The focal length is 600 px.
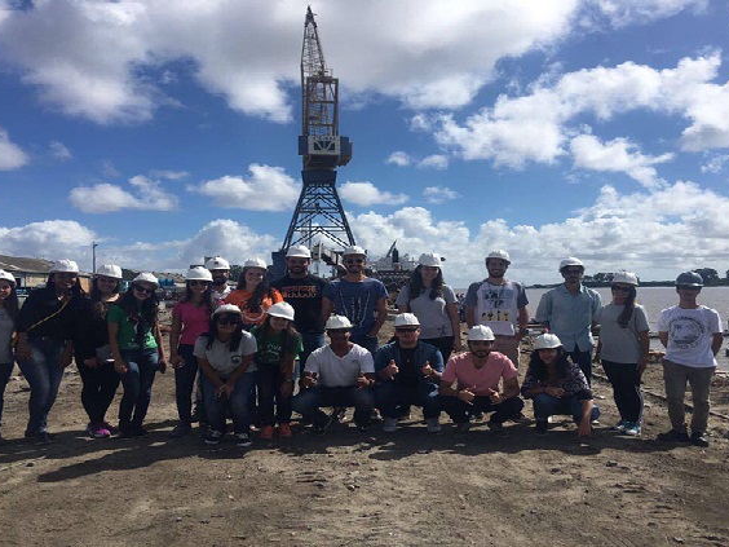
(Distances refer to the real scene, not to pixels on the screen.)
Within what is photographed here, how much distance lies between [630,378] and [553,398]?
2.91 feet

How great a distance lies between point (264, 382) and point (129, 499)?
6.40 ft

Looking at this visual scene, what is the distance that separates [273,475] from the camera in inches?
201

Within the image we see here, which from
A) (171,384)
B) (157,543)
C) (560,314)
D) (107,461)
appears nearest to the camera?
(157,543)

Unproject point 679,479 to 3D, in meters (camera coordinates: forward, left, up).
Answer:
(4.90, -2.68, -1.75)

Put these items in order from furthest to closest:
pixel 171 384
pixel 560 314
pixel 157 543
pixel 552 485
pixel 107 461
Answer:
pixel 171 384, pixel 560 314, pixel 107 461, pixel 552 485, pixel 157 543

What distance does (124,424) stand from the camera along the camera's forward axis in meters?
6.50

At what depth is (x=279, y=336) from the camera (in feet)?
20.7

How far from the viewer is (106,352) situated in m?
6.37

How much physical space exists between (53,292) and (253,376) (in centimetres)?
224

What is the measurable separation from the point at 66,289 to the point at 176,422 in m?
2.06

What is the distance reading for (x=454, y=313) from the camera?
6.88m

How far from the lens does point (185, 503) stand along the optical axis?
14.8ft

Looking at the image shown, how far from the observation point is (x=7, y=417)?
8.02 metres

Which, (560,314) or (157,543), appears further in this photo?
(560,314)

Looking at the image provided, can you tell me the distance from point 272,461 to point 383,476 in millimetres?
1118

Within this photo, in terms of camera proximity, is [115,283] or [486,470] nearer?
[486,470]

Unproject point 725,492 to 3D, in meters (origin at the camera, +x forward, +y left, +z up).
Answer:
(4.61, -2.91, -1.76)

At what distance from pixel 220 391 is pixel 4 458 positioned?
201 cm

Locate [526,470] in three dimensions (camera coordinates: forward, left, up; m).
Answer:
(5.14, -1.42, -1.72)

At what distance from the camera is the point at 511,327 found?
21.9ft

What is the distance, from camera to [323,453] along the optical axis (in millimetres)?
5742
